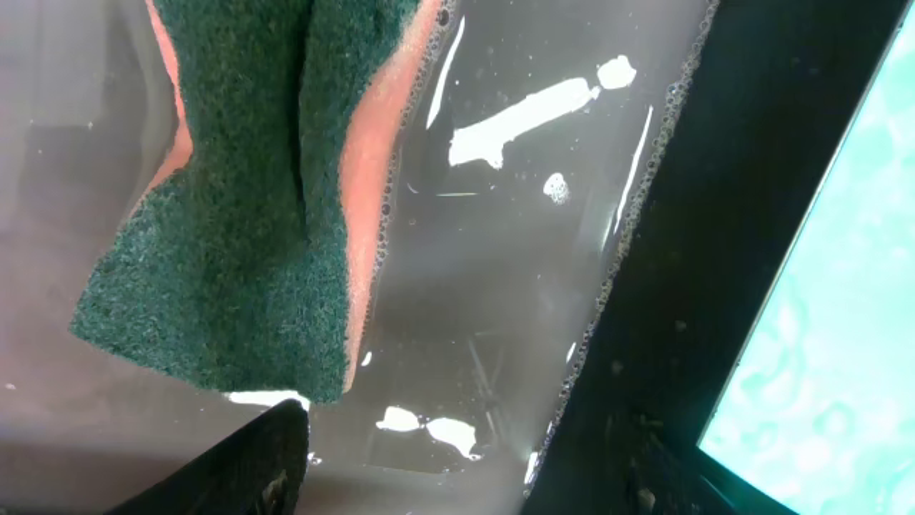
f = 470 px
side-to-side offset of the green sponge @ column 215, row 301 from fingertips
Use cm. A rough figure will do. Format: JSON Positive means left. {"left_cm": 4}
